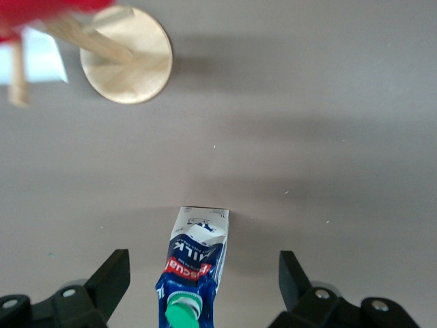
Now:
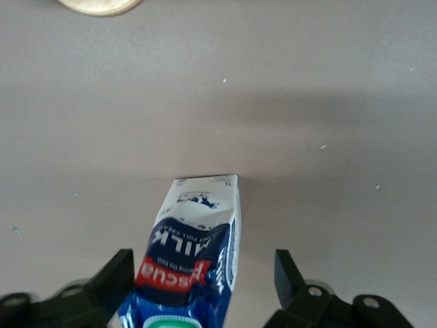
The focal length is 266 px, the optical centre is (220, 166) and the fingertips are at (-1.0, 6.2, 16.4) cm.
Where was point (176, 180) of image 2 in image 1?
[183, 207]
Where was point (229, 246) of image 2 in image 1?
[220, 259]
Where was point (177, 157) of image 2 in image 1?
[183, 196]
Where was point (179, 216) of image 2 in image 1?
[190, 234]
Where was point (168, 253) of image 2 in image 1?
[184, 257]
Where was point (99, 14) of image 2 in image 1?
[128, 103]
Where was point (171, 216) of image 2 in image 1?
[184, 233]
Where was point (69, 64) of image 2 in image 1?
[104, 135]
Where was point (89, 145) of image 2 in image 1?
[114, 191]
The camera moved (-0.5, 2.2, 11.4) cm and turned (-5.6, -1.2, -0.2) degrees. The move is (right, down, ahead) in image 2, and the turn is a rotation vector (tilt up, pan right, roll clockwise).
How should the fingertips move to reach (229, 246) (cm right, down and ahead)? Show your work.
Same point in image 1: (220, 259)
Lens distortion: small, but the point shifts too little to triangulate reliably
Depth by eye ≈ 18.4 cm
Right of the camera = (x - centre x) × depth / focal length = (229 - 220) × 18.4 / 266 = 0.6 cm
Down from the camera = (y - centre y) × depth / focal length = (246 - 166) × 18.4 / 266 = 5.5 cm
From the fingertips = (right, down, depth) - fingertips = (0.6, 5.5, 18.4) - (-1.0, 6.2, 16.4) = (1.6, -0.7, 2.0) cm
Is that point where the fingertips would close? no
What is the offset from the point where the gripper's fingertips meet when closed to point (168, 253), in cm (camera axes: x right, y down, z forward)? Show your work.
Same point in image 1: (184, 257)
Lens distortion: too large to triangulate
Depth by eye ≈ 15.5 cm
Right of the camera = (x - centre x) × depth / focal length = (168 - 220) × 15.5 / 266 = -3.0 cm
Down from the camera = (y - centre y) × depth / focal length = (253 - 166) × 15.5 / 266 = 5.1 cm
From the fingertips = (right, down, depth) - fingertips = (-3.0, 5.1, 15.5) - (-1.0, 6.2, 16.4) = (-2.0, -1.1, -0.9) cm
Is that point where the fingertips would close? maybe
